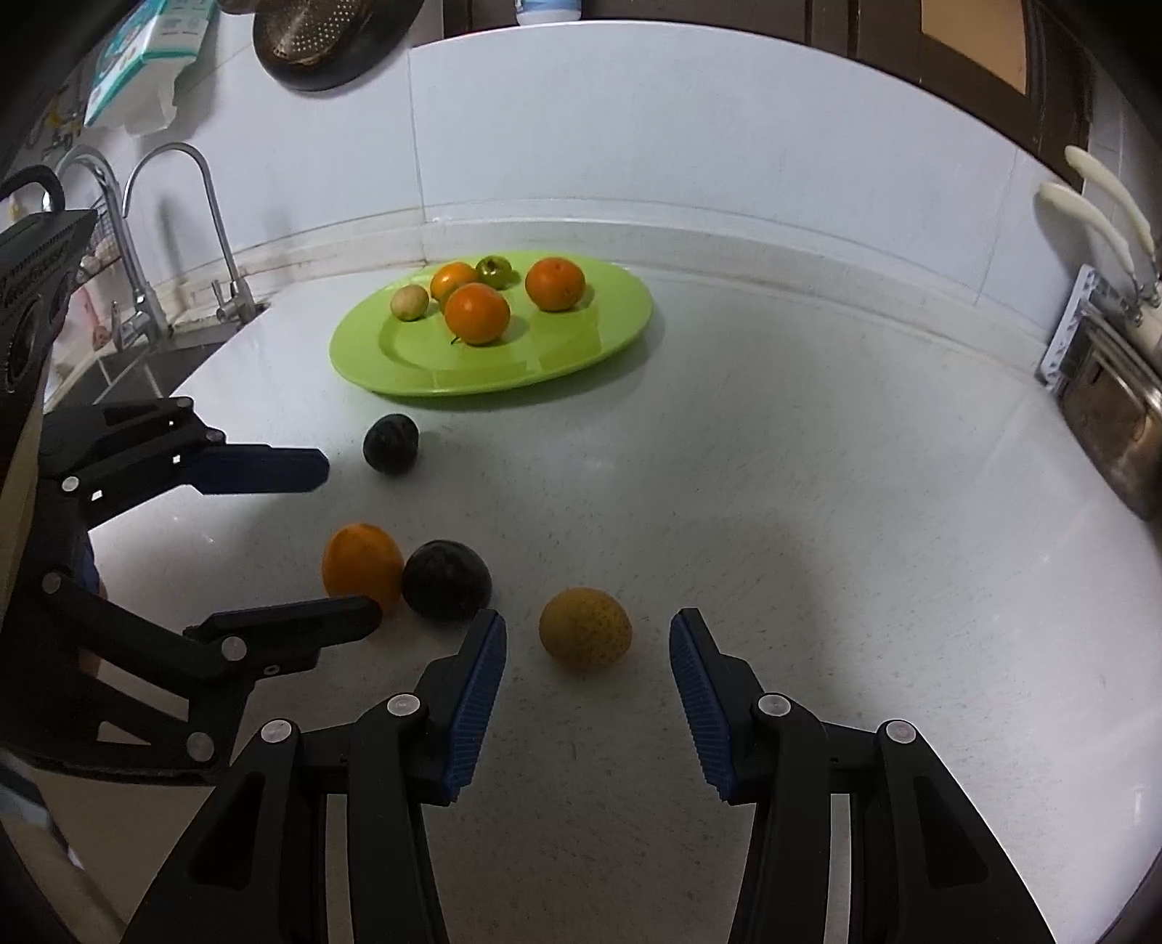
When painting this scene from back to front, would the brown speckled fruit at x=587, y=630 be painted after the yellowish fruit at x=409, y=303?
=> Yes.
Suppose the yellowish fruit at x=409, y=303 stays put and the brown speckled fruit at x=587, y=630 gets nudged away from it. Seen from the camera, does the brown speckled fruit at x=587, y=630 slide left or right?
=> Right.
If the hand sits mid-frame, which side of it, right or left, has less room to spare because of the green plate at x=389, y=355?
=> Left.
